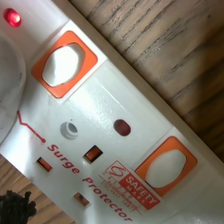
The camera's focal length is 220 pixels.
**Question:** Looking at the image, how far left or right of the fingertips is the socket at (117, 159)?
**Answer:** 7 mm to the left

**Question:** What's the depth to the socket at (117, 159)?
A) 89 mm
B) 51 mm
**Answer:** A

